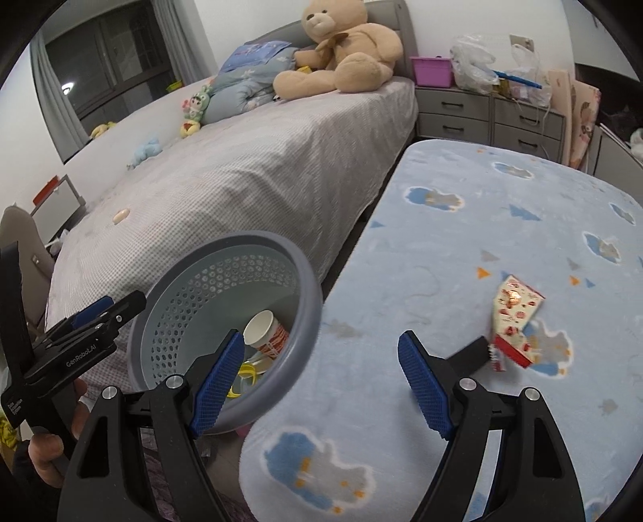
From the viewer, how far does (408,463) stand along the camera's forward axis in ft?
0.42

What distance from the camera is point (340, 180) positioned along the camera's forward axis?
696 mm

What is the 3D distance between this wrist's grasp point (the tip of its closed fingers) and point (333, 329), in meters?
0.09

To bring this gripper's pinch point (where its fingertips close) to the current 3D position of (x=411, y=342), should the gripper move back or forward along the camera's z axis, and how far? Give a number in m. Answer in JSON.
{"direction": "back", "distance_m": 0.027}

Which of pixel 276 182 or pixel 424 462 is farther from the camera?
pixel 276 182

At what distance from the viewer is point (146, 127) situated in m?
1.22

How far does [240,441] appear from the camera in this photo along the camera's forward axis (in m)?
0.52

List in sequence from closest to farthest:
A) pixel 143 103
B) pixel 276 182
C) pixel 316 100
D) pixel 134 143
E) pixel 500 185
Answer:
pixel 500 185 < pixel 276 182 < pixel 316 100 < pixel 134 143 < pixel 143 103

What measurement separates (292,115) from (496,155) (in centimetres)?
55.5

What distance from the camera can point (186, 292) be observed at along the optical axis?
0.35 meters

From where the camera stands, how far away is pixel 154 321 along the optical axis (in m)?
0.30

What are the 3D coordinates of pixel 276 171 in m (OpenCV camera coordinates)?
(-0.098, -0.210, 0.494)

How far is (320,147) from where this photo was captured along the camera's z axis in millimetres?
589

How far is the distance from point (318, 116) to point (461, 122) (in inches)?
40.92

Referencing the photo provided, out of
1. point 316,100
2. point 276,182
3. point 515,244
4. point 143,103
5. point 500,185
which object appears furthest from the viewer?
point 143,103

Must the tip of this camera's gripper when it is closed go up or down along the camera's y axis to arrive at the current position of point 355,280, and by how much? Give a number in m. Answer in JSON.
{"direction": "up", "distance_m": 0.025}

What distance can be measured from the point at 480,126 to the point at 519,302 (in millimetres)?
1404

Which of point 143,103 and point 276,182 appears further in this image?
point 143,103

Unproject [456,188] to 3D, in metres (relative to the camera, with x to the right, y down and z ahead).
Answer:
(0.207, -0.124, 0.325)

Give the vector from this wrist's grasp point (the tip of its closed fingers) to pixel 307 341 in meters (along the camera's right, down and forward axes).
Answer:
(-0.013, 0.026, 0.077)

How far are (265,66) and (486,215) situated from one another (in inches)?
61.55

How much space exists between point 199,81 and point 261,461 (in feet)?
7.60

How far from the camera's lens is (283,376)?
18.6 cm

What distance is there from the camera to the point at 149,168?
850 mm

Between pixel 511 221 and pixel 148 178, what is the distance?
96.9 centimetres

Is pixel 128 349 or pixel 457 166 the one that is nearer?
pixel 128 349

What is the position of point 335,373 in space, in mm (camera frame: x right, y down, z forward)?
(11, 87, 192)
